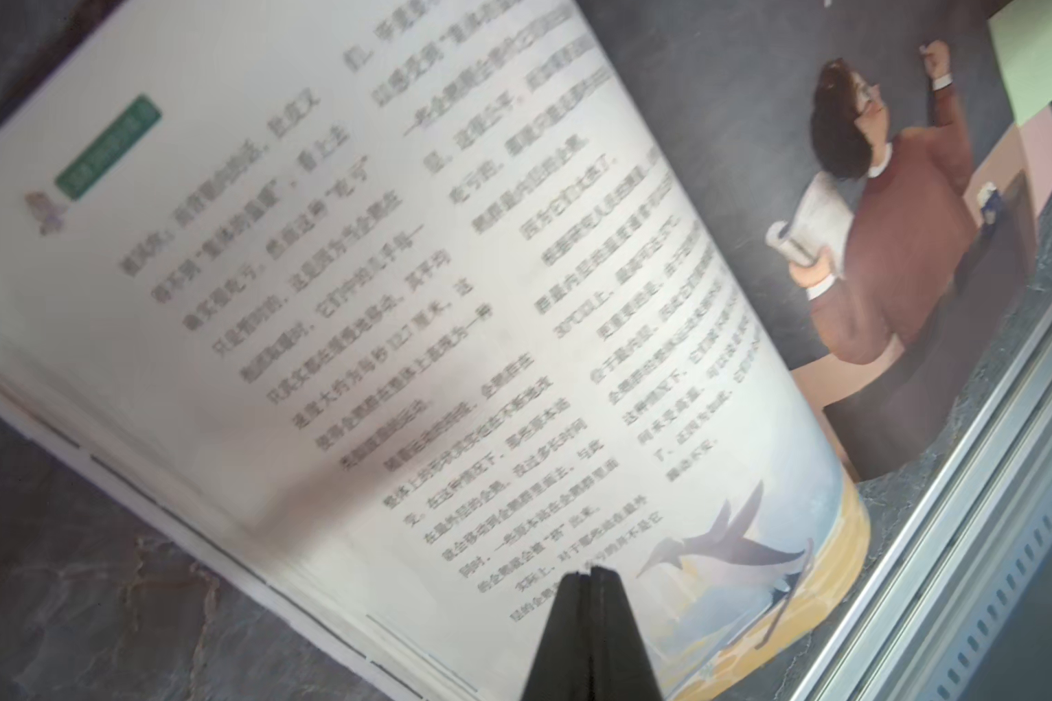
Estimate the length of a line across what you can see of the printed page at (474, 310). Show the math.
True size ≈ 16.7 cm
Opposite edges: (231, 554), (650, 134)
Size in pixels = sqrt((650 - 231)^2 + (554 - 134)^2) = 593 px
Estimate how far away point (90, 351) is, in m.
0.11
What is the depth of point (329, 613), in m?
0.15
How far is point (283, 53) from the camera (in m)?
0.10
